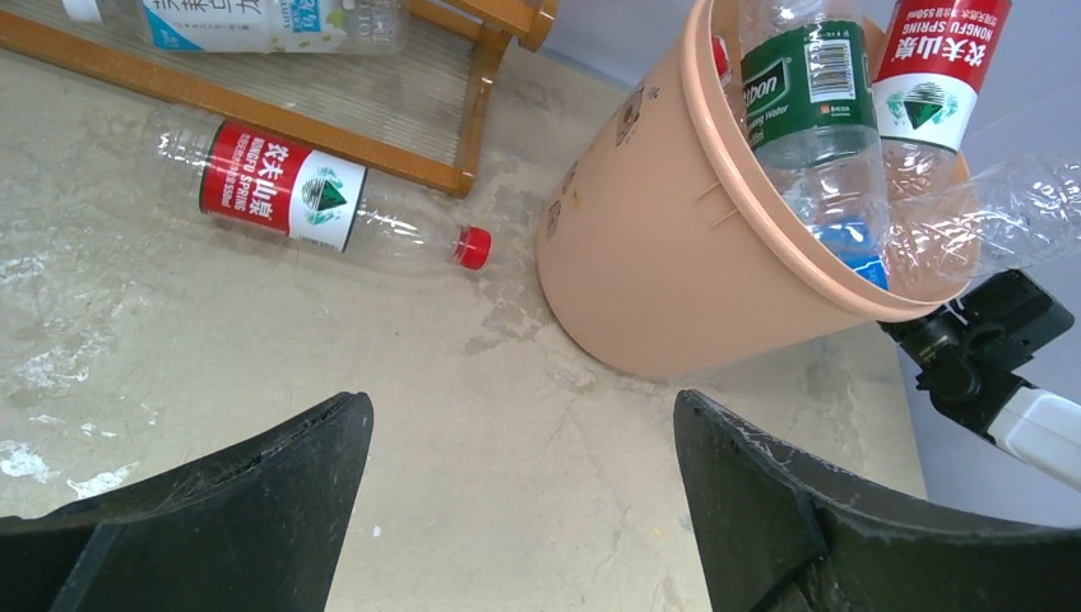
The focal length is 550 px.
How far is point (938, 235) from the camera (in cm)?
32.4
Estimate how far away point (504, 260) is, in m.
0.473
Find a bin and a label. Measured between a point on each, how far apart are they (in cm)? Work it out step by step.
Bin: pixel (692, 281), depth ≈ 33.0 cm
Label: pixel (279, 185), depth ≈ 34.4 cm
Gap across the image ≈ 26.3 cm
Depth gap = 34.4 − 33.0 = 1.4 cm
Distance = √(gap across the image² + depth gap²) = √(26.3² + 1.4²) = 26.3 cm
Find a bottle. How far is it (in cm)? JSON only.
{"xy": [219, 26], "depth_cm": 35.6}
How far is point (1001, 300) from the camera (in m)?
0.477
